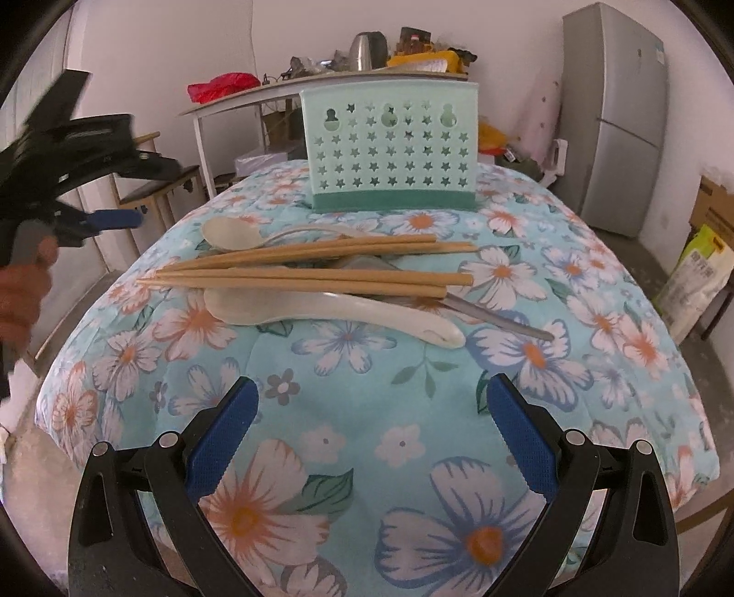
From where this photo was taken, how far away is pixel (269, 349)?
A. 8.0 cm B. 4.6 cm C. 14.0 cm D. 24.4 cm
C. 14.0 cm
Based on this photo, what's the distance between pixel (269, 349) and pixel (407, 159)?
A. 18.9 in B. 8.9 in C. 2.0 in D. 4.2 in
B. 8.9 in
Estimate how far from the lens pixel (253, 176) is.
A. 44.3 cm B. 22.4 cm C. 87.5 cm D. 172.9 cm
A. 44.3 cm
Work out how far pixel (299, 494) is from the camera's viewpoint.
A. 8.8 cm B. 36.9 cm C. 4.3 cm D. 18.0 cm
A. 8.8 cm
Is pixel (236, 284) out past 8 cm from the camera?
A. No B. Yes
B. Yes
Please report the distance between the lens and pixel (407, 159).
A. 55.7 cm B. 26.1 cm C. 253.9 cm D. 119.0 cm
B. 26.1 cm
